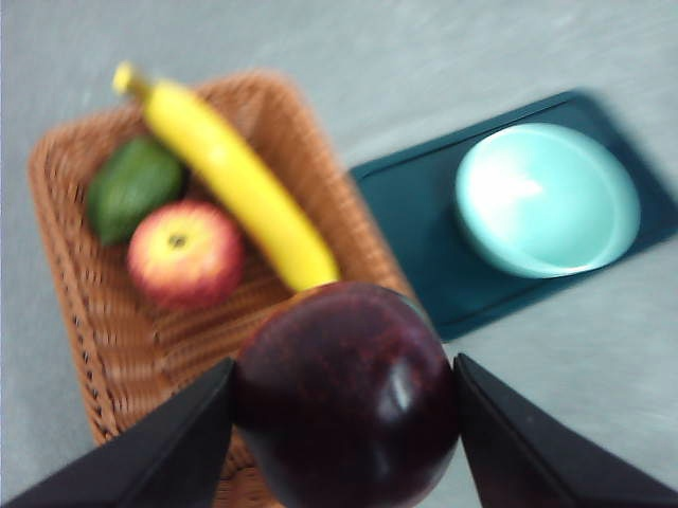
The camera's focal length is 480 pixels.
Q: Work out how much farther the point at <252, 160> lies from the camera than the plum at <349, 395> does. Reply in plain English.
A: The depth gap between the plum at <349, 395> and the farther point at <252, 160> is 243 mm.
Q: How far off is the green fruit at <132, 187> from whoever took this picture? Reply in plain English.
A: The green fruit at <132, 187> lies at roughly 316 mm from the camera.
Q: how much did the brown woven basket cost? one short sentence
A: i can't tell what the basket cost from a photo.
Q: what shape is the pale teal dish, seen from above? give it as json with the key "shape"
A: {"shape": "round"}
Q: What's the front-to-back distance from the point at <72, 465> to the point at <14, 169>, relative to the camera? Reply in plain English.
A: How much farther the point at <14, 169> is than the point at <72, 465> from the camera: 309 mm.
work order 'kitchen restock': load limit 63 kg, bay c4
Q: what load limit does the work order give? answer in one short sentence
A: the load limit is 63 kg.
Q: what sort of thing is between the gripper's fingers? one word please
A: fruit
